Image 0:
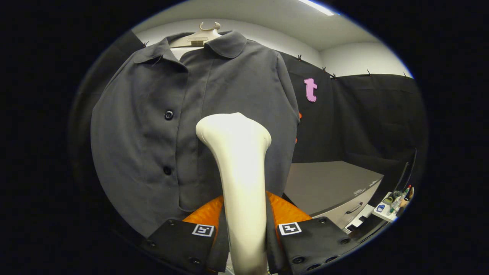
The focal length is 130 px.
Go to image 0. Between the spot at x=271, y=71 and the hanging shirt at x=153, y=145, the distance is 26 cm.
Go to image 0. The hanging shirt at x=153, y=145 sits 15 cm from the camera.
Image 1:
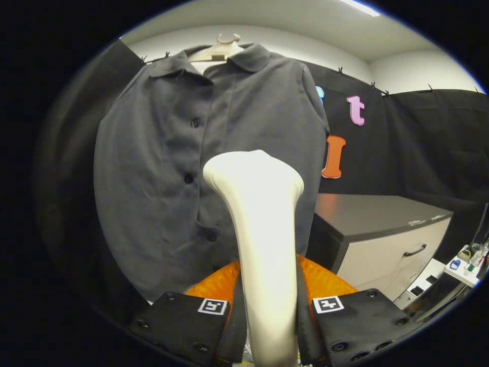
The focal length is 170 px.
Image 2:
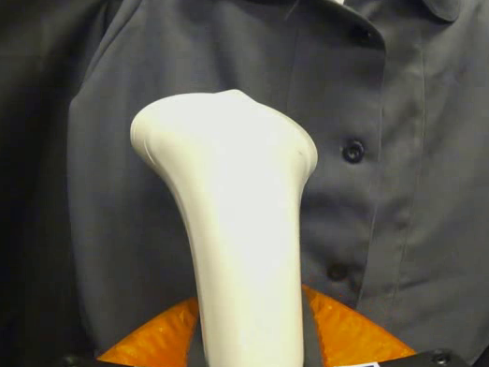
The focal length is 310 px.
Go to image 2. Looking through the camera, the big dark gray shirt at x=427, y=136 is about 19 cm away.
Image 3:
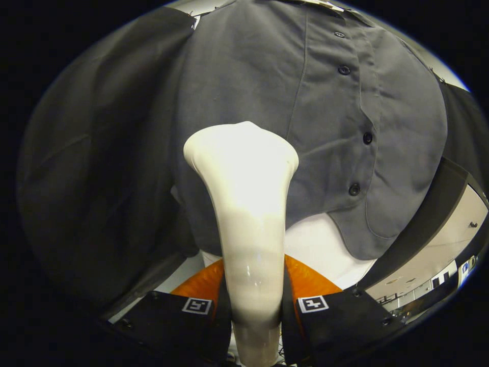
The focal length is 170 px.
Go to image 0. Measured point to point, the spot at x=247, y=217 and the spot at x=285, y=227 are 3 cm apart.
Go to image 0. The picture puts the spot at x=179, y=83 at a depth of 16 cm.
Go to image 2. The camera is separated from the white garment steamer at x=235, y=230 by 11 cm.
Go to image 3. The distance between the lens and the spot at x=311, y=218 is 21 cm.
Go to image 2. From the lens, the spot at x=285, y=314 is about 10 cm away.
